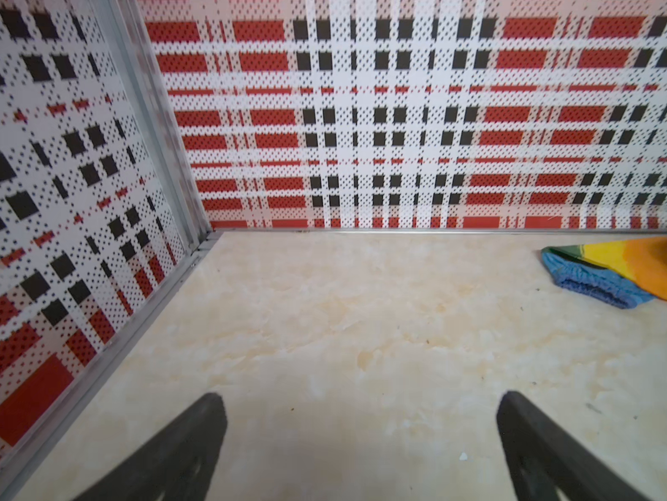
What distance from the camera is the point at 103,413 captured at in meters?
0.271

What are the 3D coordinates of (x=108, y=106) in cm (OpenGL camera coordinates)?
(-28.5, 17.3, -39.0)

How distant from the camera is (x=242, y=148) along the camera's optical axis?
1.584ft

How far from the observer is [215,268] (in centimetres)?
43.3

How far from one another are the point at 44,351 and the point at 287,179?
35.6 cm

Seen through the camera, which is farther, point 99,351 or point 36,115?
point 99,351

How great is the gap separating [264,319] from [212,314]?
6.6 centimetres

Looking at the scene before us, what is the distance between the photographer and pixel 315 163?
0.488 m

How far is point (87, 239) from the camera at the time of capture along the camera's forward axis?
36.8 centimetres

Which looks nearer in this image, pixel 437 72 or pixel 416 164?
pixel 437 72

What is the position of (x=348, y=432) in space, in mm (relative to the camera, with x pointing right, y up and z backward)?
(13, -139, -235)

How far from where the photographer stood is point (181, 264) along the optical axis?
518 millimetres

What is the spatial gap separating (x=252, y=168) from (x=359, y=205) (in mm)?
196

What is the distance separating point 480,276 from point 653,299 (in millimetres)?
202

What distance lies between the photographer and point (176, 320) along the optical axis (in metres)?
0.355

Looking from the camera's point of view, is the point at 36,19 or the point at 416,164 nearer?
the point at 36,19

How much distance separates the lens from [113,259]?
40.4 cm

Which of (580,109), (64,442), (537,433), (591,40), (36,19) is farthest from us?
(580,109)

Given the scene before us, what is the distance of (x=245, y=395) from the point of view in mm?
270

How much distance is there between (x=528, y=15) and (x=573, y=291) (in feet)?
1.124

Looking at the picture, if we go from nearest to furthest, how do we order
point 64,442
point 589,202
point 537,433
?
point 537,433, point 64,442, point 589,202

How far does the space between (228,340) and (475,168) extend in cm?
44.6

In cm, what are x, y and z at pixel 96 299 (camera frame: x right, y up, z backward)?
(-29.1, -5.6, -38.2)
